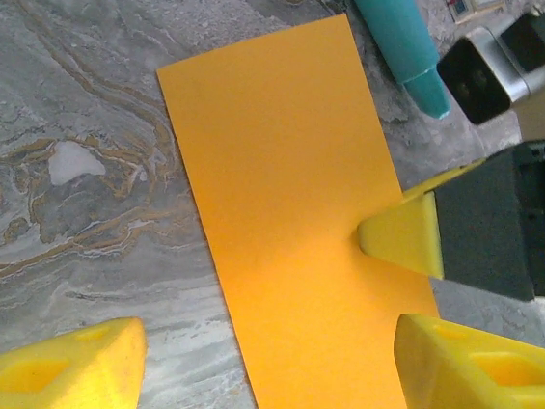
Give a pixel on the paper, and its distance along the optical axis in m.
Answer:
(297, 204), 0.183 m

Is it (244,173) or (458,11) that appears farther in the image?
(458,11)

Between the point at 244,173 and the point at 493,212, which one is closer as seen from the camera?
the point at 493,212

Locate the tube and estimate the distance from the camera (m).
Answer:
[394, 31], 0.251 m

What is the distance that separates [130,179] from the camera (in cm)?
16.8

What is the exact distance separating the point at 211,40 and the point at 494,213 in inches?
6.28

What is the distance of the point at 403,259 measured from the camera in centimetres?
16.3

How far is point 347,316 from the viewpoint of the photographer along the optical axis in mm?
184

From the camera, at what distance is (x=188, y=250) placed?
7.03 inches

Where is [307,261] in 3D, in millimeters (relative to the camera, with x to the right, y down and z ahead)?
(16, 27, 182)

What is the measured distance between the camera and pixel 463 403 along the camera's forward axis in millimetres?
64

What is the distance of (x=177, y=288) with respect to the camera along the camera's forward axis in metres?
0.17

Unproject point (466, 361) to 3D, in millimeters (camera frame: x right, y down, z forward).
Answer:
(34, 28, 68)

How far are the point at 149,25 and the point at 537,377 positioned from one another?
0.20m

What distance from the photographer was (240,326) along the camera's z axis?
0.18 meters

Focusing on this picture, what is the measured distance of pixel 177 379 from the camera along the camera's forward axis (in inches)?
6.61

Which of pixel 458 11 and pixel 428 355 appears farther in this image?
pixel 458 11

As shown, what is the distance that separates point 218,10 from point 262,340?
0.579 ft

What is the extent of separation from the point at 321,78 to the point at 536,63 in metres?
0.09
